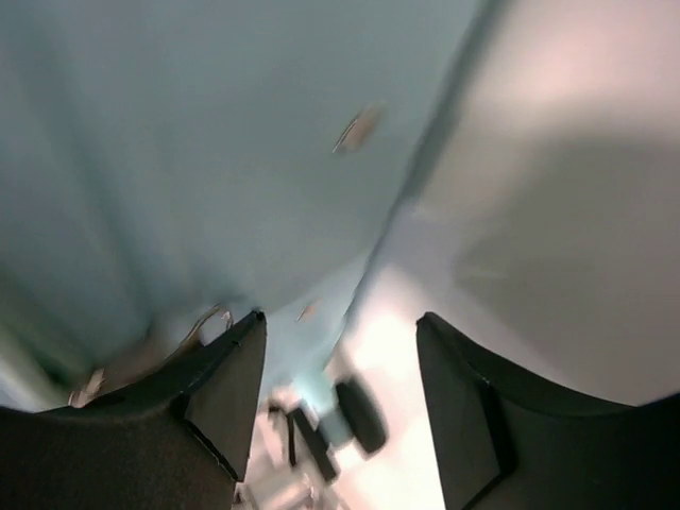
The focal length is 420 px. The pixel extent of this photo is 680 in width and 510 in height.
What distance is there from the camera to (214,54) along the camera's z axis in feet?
0.267

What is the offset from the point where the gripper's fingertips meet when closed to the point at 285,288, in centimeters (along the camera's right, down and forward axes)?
(-2.3, -1.0, 2.3)

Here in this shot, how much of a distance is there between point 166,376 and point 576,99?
0.374 ft

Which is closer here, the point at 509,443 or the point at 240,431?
the point at 509,443

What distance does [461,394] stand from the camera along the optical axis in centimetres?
9.4

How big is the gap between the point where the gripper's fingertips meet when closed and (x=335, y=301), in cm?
7.3

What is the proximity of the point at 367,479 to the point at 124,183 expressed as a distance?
34.2cm

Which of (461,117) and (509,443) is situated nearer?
(509,443)

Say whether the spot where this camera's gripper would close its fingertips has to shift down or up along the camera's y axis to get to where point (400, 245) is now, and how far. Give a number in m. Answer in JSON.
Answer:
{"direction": "up", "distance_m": 0.028}

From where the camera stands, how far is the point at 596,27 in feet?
0.299

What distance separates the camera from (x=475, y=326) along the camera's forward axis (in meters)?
0.162

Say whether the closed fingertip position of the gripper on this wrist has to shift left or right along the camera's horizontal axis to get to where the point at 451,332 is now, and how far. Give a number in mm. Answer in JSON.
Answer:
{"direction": "right", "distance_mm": 32}

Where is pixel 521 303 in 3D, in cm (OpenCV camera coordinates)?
(5.7, 1.4, 13.7)

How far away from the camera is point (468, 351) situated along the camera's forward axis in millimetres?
104

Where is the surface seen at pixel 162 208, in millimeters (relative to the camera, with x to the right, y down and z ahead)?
(-46, -13, 102)

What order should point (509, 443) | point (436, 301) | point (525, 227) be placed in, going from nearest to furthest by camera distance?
point (509, 443)
point (525, 227)
point (436, 301)

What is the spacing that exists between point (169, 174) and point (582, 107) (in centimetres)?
9.9

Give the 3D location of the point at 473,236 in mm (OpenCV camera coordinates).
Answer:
(44, -8, 145)

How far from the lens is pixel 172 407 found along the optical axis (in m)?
0.071

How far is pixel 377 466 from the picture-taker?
1.047 feet

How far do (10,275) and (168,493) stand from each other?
58 millimetres

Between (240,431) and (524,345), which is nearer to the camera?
(240,431)

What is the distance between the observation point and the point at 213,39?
3.12 inches

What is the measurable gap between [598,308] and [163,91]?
11.9cm

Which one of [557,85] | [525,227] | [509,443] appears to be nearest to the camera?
[509,443]

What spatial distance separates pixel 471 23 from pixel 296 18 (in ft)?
0.194

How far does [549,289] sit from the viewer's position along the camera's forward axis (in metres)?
0.125
